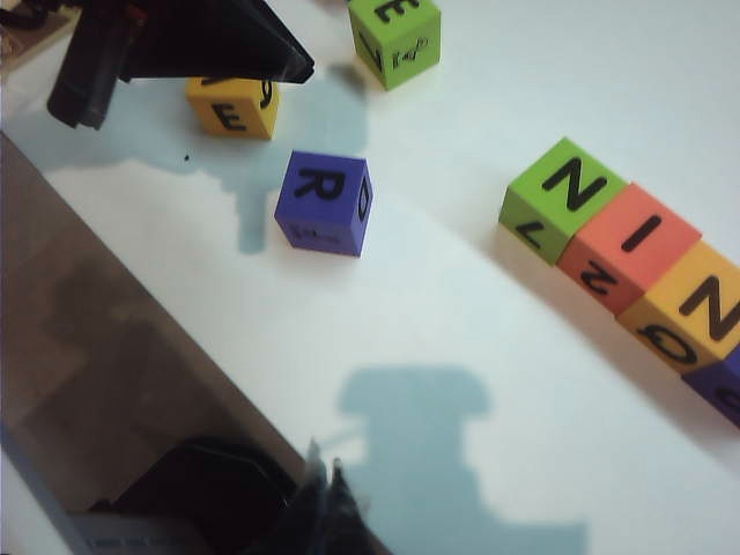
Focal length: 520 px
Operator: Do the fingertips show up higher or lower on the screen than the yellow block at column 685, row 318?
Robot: Lower
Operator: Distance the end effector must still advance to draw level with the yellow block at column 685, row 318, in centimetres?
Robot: Roughly 17.4 centimetres
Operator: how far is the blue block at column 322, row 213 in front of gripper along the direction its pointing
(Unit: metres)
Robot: Roughly 0.242 metres
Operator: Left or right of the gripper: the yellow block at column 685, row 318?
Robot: Right
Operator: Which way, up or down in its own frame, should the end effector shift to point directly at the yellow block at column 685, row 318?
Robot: Down
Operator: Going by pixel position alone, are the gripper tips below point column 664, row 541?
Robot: No
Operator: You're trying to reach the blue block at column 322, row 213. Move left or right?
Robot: Left
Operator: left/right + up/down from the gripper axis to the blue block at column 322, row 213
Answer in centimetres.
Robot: Left: 3.1 centimetres; down: 5.8 centimetres
